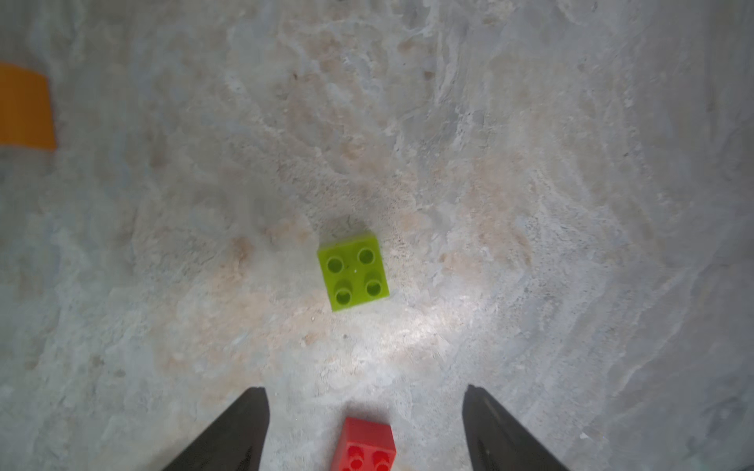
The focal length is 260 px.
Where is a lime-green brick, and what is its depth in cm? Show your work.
Location: (352, 271)
Edge pixels: (323, 279), (383, 263)
Size in the image = √((383 - 323)² + (279 - 263)²) = 62 px
Actual size ≈ 3.2 cm
Depth = focal length × actual size / size in the image = 260 × 3.2 / 62 = 13.4 cm
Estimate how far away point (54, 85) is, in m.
0.12
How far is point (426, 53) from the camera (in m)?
0.13
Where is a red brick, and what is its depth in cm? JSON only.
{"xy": [365, 446], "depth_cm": 15.5}
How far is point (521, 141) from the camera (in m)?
0.14
